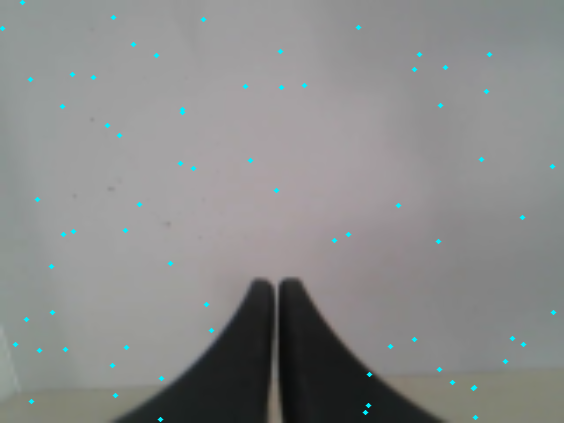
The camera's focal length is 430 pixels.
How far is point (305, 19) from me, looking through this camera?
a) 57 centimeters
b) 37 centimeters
a
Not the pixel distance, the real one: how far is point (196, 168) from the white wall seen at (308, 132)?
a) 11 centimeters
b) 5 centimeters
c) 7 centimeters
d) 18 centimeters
d
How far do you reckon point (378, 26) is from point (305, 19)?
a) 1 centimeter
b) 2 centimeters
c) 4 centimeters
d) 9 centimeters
d
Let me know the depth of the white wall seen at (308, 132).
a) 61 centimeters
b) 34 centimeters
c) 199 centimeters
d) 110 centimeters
a
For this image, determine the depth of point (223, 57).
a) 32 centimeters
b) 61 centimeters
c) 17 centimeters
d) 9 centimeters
b
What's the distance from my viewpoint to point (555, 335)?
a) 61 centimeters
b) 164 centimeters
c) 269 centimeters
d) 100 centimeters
a
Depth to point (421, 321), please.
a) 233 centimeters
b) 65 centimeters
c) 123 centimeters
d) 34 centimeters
b
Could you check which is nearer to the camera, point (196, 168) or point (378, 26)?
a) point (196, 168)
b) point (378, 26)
b
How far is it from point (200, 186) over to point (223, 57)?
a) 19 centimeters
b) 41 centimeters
a
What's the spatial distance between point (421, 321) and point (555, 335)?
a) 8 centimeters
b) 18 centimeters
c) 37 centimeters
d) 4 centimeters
b
